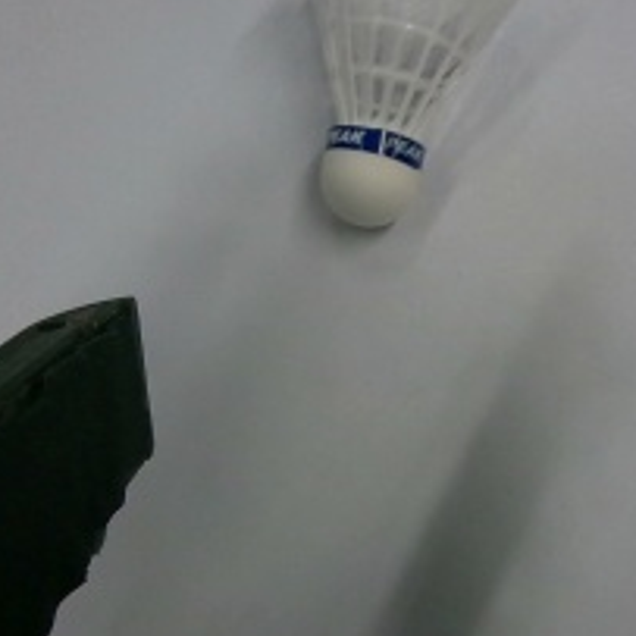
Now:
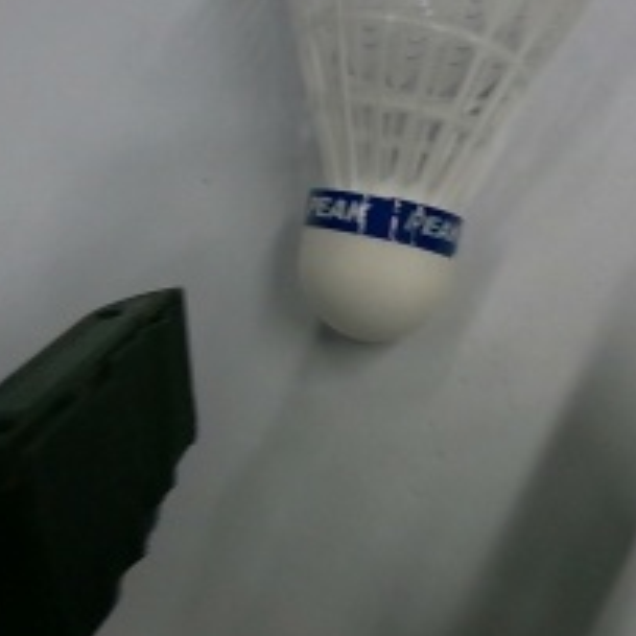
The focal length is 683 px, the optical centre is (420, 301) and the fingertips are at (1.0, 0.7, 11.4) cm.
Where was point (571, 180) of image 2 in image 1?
[505, 135]
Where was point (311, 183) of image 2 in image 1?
[330, 125]
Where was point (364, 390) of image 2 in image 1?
[360, 271]
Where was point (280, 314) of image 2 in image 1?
[308, 222]
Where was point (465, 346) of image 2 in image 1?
[429, 238]
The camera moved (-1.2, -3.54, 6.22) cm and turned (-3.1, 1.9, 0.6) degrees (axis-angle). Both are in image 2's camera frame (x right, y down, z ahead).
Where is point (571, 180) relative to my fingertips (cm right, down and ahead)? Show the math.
Match in image 1: (505, 135)
Lens distortion: small
With the camera's turn undone = (505, 135) rotated by (3.1, -1.9, -0.6) degrees = (481, 95)
Shift in x = 481 - 571 = -90 px
Pixels from centre = 481 - 420 = 61 px
Depth = (focal length * move right - pixels from centre * move ahead) / shift = (683 * (-1.2) - 61 * 6.22) / (-90) = (-819.6 - 379.42) / (-90) = -1199.02 / (-90) = 13.3 cm
Right of the camera = (x - centre x) * depth / focal length = (571 - 420) * 13.3 / 683 = 2.9 cm
Down from the camera = (y - centre y) * depth / focal length = (180 - 301) * 13.3 / 683 = -2.4 cm
Offset = (right, down, depth) - fingertips = (2.9, -2.4, 13.3) - (1.0, 0.7, 11.4) = (1.9, -3.1, 1.9) cm
Between the fingers? no
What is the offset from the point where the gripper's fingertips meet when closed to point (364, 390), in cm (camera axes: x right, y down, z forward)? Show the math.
Match in image 1: (360, 271)
Lens distortion: small
With the camera's turn undone = (360, 271) rotated by (3.1, -1.9, -0.6) degrees = (336, 234)
Shift in y = 234 - 390 = -156 px
Pixels from centre = 234 - 301 = -67 px
Depth = (focal length * move down - pixels from centre * move ahead) / shift = (683 * (-3.54) - (-67) * 6.22) / (-156) = (-2417.82 - (-416.74)) / (-156) = -2001.08 / (-156) = 12.8 cm
Right of the camera = (x - centre x) * depth / focal length = (364 - 420) * 12.8 / 683 = -1.0 cm
Down from the camera = (y - centre y) * depth / focal length = (390 - 301) * 12.8 / 683 = 1.7 cm
Offset = (right, down, depth) - fingertips = (-1.0, 1.7, 12.8) - (1.0, 0.7, 11.4) = (-2.0, 1.0, 1.4) cm
Between the fingers? maybe
